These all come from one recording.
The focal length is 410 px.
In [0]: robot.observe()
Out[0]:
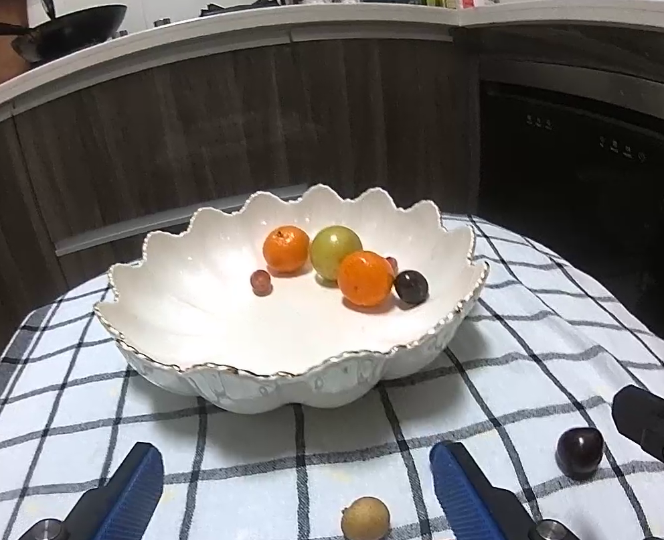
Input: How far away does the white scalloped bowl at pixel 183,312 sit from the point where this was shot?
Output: about 335 mm
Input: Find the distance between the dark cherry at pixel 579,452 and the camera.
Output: about 174 mm
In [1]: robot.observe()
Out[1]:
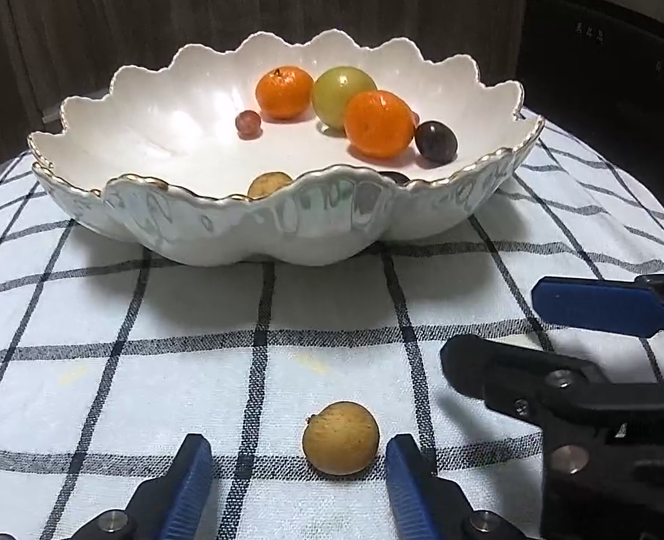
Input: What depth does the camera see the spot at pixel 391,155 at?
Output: about 251 mm
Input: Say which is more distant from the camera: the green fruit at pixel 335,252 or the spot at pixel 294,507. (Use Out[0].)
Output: the green fruit at pixel 335,252
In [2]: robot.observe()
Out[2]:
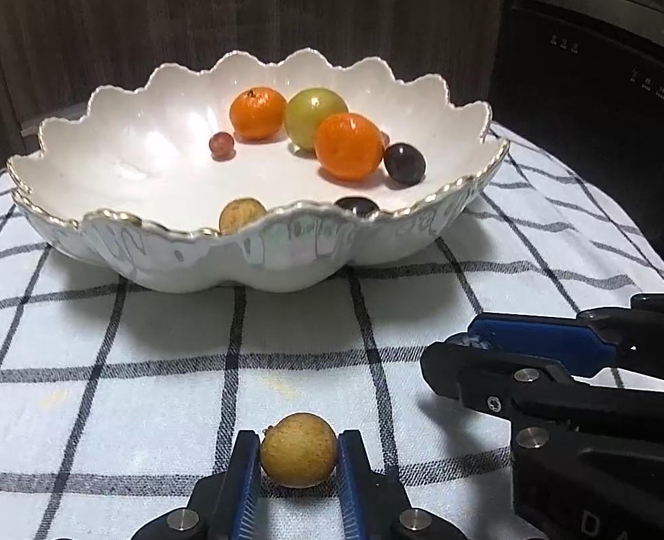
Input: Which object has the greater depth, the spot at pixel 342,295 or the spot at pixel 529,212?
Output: the spot at pixel 529,212
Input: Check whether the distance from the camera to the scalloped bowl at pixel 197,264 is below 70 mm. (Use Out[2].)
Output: nope
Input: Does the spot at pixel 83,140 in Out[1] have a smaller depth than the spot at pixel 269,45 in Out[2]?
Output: yep
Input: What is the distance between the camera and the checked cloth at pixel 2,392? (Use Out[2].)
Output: about 137 mm
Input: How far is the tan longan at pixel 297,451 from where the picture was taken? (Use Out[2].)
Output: about 104 mm
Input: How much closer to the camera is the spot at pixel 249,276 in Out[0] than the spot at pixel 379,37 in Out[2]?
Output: 339 mm
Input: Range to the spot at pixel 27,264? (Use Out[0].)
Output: about 765 mm
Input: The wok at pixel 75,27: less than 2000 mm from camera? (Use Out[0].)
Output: yep
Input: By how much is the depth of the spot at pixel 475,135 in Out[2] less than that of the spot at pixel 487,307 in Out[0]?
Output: 100 mm
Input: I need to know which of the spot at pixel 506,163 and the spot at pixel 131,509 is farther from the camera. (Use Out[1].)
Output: the spot at pixel 506,163
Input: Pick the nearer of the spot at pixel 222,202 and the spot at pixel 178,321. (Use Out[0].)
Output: the spot at pixel 178,321
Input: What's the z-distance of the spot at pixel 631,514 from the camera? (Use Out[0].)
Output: about 146 mm
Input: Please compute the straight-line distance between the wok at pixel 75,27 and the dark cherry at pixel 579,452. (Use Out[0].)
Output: about 1164 mm
